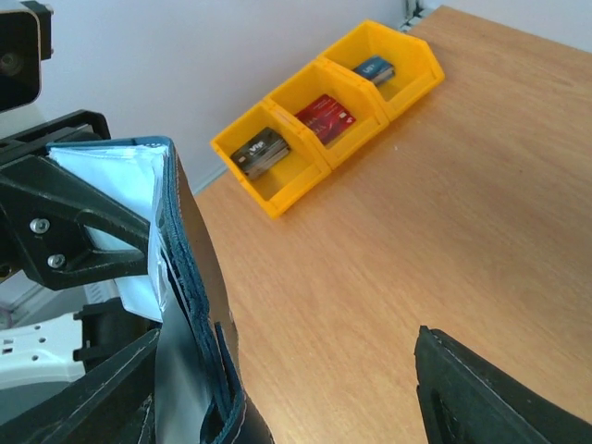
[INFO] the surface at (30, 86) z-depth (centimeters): 15.7
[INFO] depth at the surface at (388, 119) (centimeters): 57.2
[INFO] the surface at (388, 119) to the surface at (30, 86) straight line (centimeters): 50.2
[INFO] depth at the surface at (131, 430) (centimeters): 7.8
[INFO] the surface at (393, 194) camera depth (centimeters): 53.7
